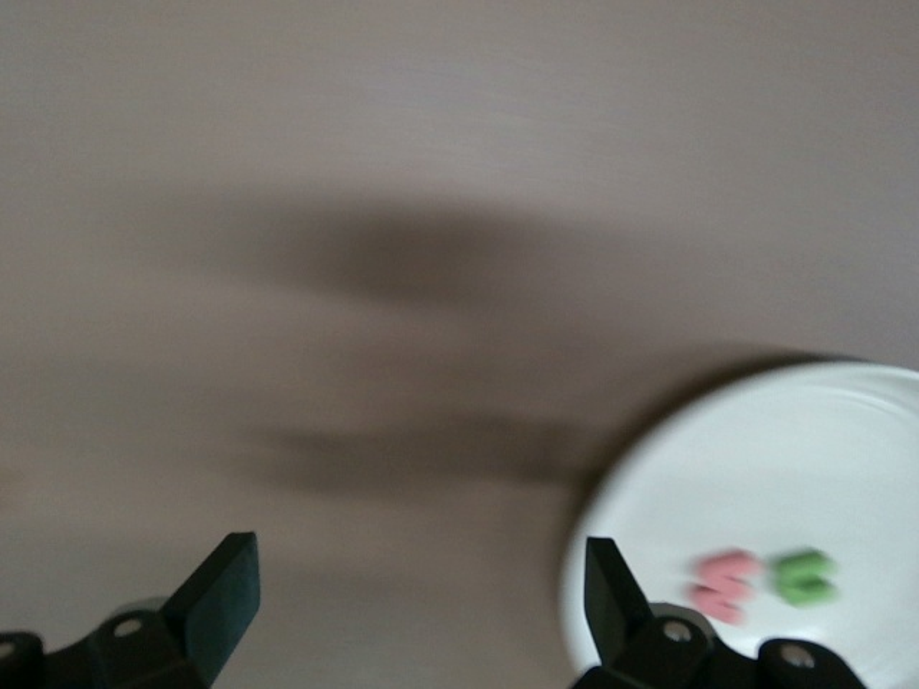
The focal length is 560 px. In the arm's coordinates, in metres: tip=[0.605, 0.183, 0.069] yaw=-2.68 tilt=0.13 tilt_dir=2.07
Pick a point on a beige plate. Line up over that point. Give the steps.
Beige plate: at (862, 447)
Going straight down, the gripper lands at: (434, 443)
Gap right in the image ≈ 0.182 m
Gap up in the image ≈ -0.004 m
Image right, in the arm's axes = (cos(yaw), sin(yaw)) = (cos(-2.68), sin(-2.68)) = (-0.895, -0.445)
Image up, in the arm's axes = (-sin(yaw), cos(yaw)) = (0.445, -0.895)
Move = gap right × image right + gap up × image up = 0.182 × (-0.895, -0.445) + (-0.004) × (0.445, -0.895) = (-0.165, -0.077) m
New position = tip + move = (0.605, 0.183) + (-0.165, -0.077) = (0.440, 0.106) m
Length of the move = √((-0.165)² + (-0.077)²) = 0.182 m
Lined up before moving (within 0.02 m)? 0.182 ≥ 0.02, so no
